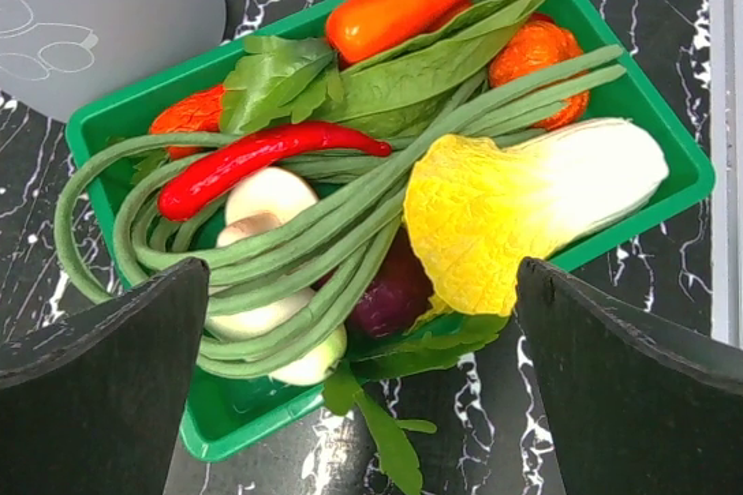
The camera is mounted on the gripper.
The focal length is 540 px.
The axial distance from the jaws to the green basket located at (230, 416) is 3.5 cm.
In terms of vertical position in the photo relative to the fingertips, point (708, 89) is further up.
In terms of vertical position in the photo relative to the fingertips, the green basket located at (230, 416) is further down.
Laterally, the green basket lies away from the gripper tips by 8.7 cm left.
